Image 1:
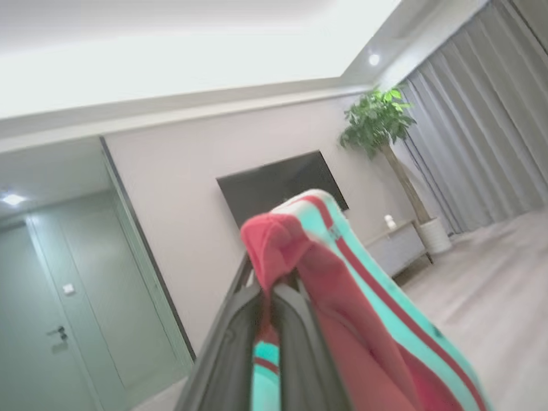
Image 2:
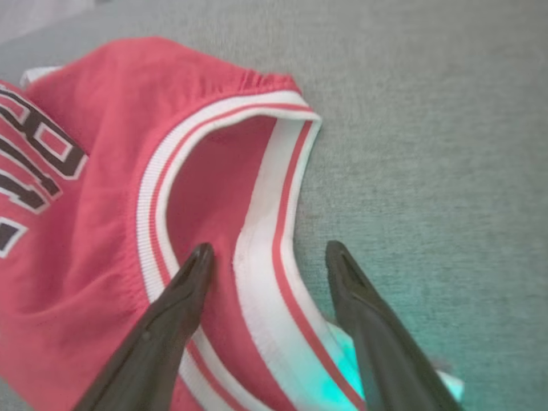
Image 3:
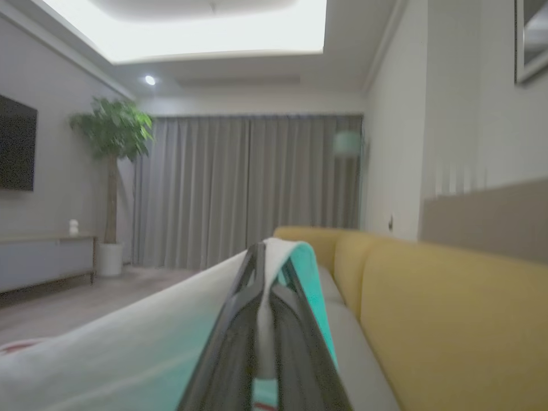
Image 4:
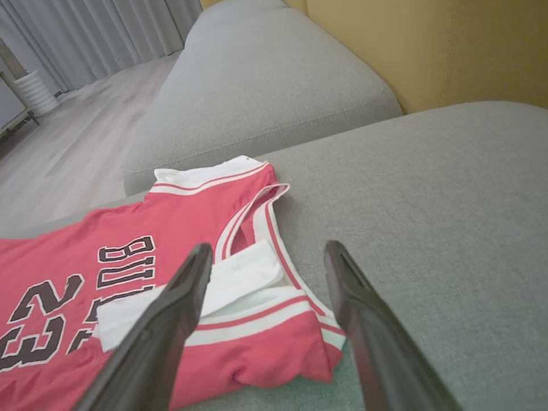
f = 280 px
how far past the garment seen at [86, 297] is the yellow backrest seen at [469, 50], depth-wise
17 centimetres
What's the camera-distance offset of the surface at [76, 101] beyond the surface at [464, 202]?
251 centimetres
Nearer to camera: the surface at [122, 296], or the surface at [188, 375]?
the surface at [188, 375]
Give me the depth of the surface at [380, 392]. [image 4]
6 centimetres
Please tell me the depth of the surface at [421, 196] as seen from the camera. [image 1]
348 centimetres
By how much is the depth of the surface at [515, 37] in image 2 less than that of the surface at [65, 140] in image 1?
207 centimetres
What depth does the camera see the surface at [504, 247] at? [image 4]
19 centimetres
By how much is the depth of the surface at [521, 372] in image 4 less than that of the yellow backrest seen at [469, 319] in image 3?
32 centimetres
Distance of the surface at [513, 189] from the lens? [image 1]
299 centimetres
